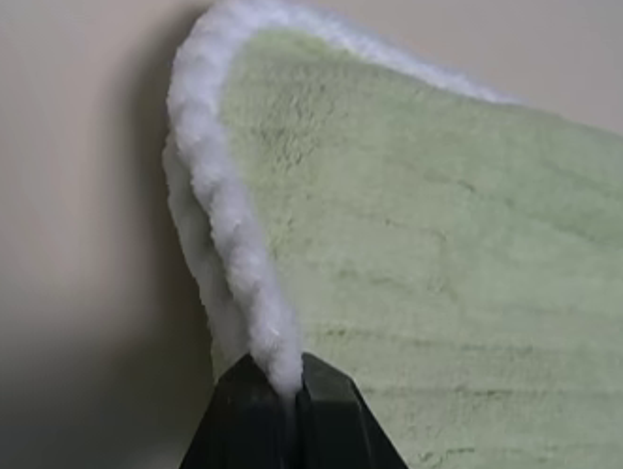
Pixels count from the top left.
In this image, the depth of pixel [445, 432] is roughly 0.163 m.
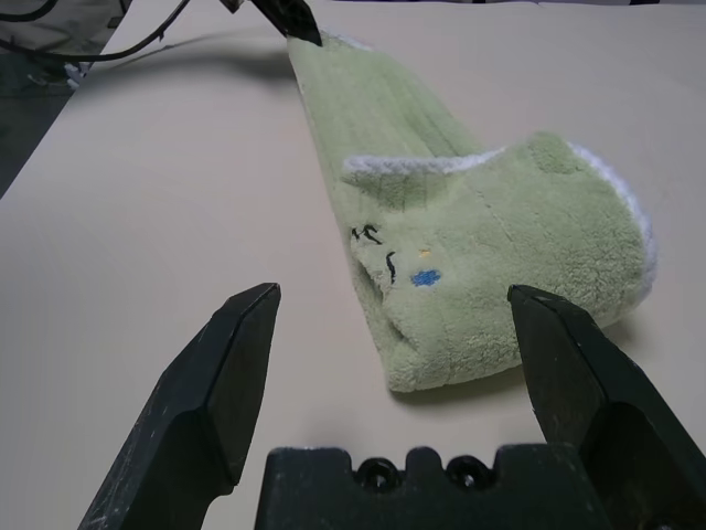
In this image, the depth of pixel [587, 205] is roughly 0.182 m.
